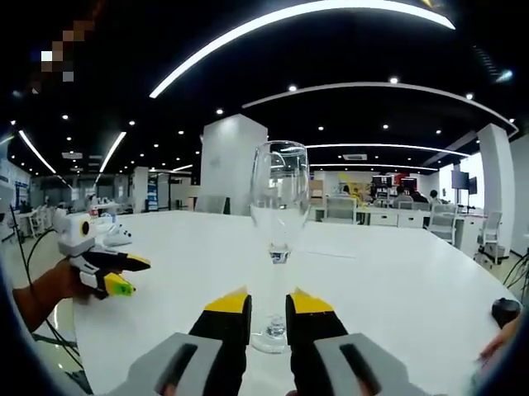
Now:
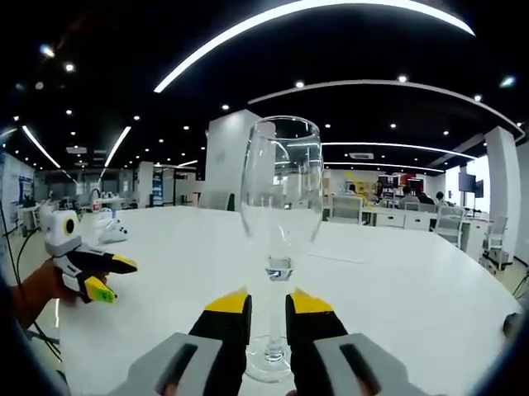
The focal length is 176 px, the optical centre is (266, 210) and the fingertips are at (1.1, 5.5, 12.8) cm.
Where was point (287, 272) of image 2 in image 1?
[286, 253]
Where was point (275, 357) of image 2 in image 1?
[278, 333]
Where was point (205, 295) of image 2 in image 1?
[207, 293]
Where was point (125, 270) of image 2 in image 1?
[138, 267]
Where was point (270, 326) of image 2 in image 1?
[272, 308]
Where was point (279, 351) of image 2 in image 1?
[281, 327]
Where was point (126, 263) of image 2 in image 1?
[140, 261]
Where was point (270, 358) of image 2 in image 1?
[273, 333]
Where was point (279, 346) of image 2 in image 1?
[281, 323]
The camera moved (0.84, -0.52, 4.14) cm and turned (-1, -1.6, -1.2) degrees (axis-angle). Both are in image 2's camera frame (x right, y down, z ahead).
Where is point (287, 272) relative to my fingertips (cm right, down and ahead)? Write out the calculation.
Same point in image 1: (286, 253)
Lens distortion: small
With the camera's turn undone = (286, 253) rotated by (1, 1.6, 1.2) degrees = (290, 250)
Disparity in y = 250 - 272 = -22 px
Pixels from centre = 250 - 210 = 40 px
Depth = (focal length * move down - pixels from centre * move ahead) / disparity = (176 * (-0.52) - 40 * 4.14) / (-22) = (-91.52 - 165.6) / (-22) = -257.12 / (-22) = 11.7 cm
Right of the camera: about 1.5 cm
Down from the camera: about 4.4 cm
Offset = (right, down, depth) - fingertips = (1.5, 4.4, 11.7) - (1.1, 5.5, 12.8) = (0.4, -1.1, -1.1) cm
Would closing now pinch that exact spot? maybe
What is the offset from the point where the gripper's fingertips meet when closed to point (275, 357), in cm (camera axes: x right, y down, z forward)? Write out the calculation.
Same point in image 1: (278, 333)
Lens distortion: too large to triangulate
Estimated depth: about 13.8 cm
Right of the camera: about 1.0 cm
Down from the camera: about 15.8 cm
Offset = (right, down, depth) - fingertips = (1.0, 15.8, 13.8) - (1.1, 5.5, 12.8) = (-0.1, 10.3, 1.0) cm
Would closing now pinch that exact spot? no
